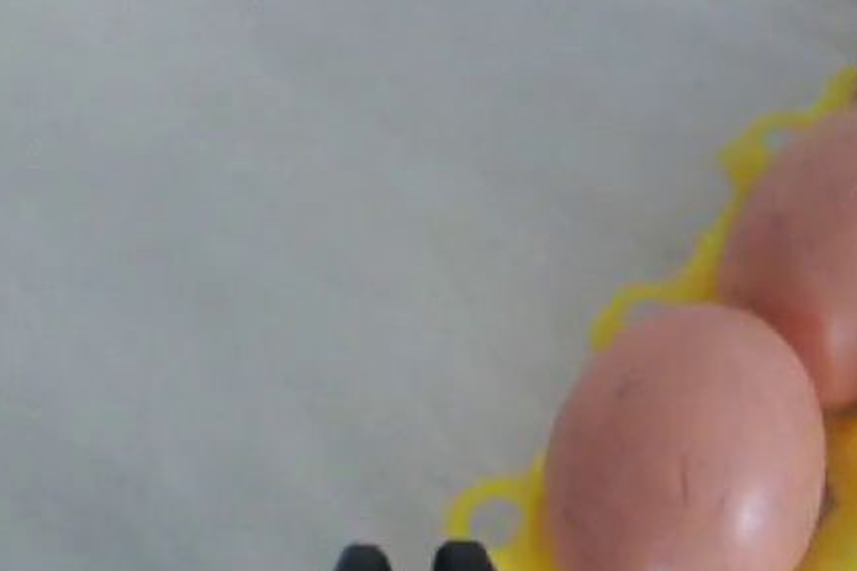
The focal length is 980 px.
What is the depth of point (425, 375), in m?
0.242
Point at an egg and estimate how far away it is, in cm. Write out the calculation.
Location: (685, 478)
Opposite edges: (546, 479), (824, 479)
Size in the image = 824 − 546 = 278 px
True size ≈ 4.2 cm
Distance = focal length × true size / size in the image = 980 × 4.2 / 278 = 14.8 cm
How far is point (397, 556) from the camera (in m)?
0.223
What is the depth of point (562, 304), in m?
0.244
